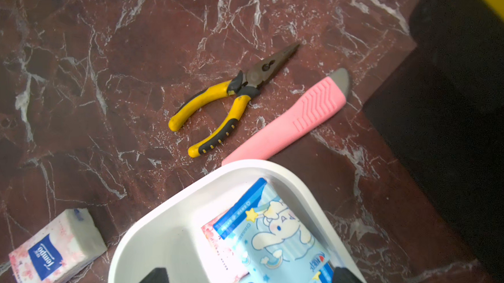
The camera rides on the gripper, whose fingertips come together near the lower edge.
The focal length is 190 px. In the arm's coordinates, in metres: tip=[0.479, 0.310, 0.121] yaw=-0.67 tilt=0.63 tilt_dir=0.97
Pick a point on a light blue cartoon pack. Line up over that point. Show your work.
Light blue cartoon pack: at (260, 228)
Where the gripper would land: (253, 255)
Offset right in the image ~ 0.005 m
Offset up in the image ~ 0.018 m
Image right, in the arm's axes = (cos(yaw), sin(yaw)) = (cos(-0.67), sin(-0.67)) = (0.784, -0.621)
Image up, in the arm's axes = (-sin(yaw), cos(yaw)) = (0.621, 0.784)
Move = offset right * image right + offset up * image up = 0.005 * (0.784, -0.621) + 0.018 * (0.621, 0.784) = (0.015, 0.011) m
New position = tip + move = (0.479, 0.310) + (0.015, 0.011) = (0.494, 0.321) m
Length of the move = sqrt(0.015**2 + 0.011**2) = 0.019 m
Lined up before moving (within 0.02 m)? 0.019 < 0.02, so yes
